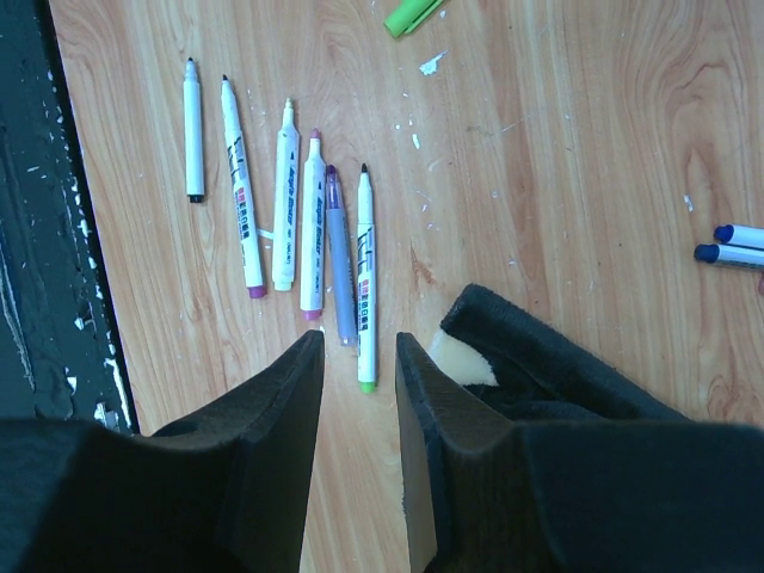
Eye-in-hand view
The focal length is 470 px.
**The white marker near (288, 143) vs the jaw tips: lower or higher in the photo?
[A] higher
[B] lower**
A

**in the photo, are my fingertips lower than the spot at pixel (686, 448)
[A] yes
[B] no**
B

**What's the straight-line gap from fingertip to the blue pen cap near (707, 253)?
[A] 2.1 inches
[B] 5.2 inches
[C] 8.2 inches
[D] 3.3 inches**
C

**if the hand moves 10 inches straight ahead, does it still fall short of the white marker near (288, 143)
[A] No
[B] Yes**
A

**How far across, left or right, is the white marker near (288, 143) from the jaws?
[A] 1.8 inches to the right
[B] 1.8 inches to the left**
B

